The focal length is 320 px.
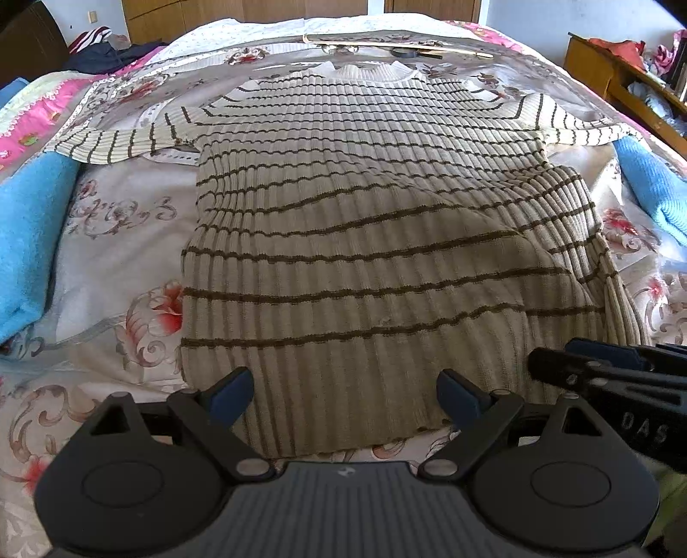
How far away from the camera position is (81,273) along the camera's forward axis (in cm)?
20.6

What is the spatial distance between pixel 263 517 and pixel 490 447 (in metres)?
0.05

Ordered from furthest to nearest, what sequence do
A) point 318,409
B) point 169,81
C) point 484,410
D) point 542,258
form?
point 169,81
point 542,258
point 318,409
point 484,410

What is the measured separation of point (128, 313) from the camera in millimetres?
182

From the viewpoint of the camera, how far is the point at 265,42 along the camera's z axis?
614 mm

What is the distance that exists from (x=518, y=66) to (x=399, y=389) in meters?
0.80

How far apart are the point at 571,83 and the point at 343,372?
108.0 cm

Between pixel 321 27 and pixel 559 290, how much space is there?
108.8 centimetres

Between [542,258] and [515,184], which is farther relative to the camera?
[515,184]

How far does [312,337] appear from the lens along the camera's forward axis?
0.17 metres

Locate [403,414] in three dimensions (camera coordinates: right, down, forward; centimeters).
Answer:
(3.0, 6.0, 15.5)

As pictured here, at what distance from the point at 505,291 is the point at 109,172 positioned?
1.401 ft

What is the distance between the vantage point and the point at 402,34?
65.5 cm

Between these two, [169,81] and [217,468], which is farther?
[169,81]

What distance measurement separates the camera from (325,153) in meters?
0.27

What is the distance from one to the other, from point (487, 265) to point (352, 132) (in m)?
0.21

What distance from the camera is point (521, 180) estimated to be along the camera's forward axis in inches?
10.17

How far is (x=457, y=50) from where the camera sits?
0.55 metres

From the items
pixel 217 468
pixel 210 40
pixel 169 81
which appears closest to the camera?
pixel 217 468

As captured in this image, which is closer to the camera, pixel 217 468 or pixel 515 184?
pixel 217 468

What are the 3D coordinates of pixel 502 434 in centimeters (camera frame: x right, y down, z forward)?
(4.1, 3.5, 7.0)

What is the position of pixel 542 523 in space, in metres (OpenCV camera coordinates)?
(0.034, 0.040, 0.038)

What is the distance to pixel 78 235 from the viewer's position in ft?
0.76
